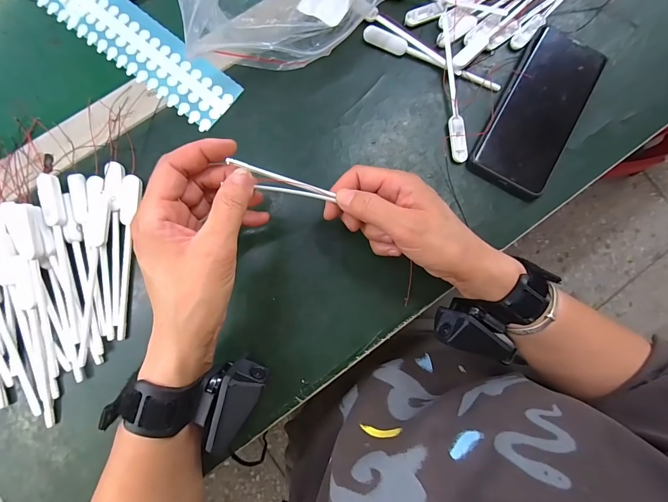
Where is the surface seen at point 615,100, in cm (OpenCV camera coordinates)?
(28.3, -15.2, 34.2)

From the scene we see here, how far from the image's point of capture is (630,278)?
3.637 ft

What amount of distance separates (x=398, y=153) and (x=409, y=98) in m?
0.06

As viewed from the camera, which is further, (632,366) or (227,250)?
(632,366)

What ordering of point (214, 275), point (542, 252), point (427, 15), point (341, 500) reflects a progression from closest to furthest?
1. point (214, 275)
2. point (341, 500)
3. point (427, 15)
4. point (542, 252)

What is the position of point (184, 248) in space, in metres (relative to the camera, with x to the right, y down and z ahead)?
(-0.093, -0.002, 0.208)

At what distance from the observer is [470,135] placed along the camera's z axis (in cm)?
33.0

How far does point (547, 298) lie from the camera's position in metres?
0.27

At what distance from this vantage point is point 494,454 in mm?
234

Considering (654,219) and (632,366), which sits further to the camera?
(654,219)

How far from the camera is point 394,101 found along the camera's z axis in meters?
0.33

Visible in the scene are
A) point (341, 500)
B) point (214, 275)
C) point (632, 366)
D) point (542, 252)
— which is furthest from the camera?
point (542, 252)

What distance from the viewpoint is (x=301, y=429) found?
44.3 cm

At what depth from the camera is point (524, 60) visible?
337mm

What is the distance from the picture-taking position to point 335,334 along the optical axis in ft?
1.01

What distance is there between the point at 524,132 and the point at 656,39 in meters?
0.17

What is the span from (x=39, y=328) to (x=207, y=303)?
186 millimetres

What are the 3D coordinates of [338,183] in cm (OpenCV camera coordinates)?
(0.3, -5.5, 26.9)

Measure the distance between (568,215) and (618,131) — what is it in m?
0.88

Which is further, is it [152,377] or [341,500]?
[341,500]

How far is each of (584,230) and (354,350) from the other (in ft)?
3.69

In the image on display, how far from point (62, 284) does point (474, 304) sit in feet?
1.15

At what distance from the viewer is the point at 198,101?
0.32m
